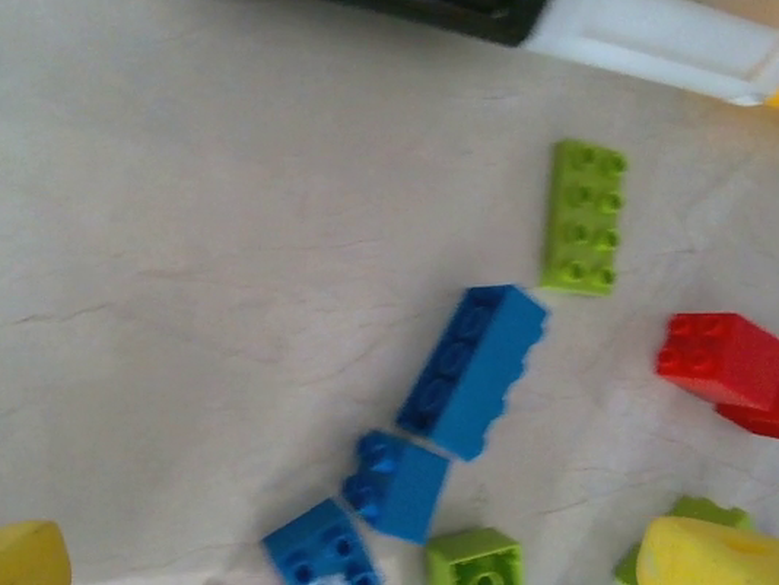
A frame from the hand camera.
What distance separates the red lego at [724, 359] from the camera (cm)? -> 24.0 cm.
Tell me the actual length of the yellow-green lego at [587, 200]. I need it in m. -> 0.062 m.
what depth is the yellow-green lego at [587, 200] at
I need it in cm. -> 23.9 cm.
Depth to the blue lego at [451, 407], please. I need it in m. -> 0.199 m.
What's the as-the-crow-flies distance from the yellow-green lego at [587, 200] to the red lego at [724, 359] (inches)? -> 3.5 in.
